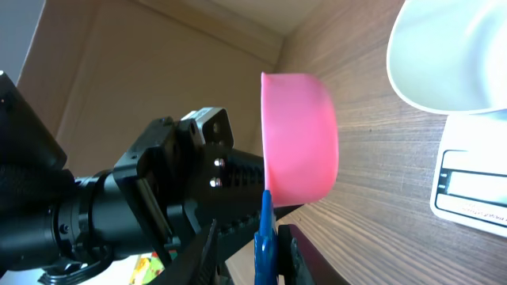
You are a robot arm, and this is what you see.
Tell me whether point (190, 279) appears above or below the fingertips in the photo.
Below.
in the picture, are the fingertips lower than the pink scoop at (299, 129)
Yes.
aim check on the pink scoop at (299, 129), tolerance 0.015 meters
No.
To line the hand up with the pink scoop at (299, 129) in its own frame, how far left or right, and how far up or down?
Right 0.021 meters, up 0.030 meters.
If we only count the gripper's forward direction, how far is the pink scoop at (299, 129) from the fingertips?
0.031 meters.
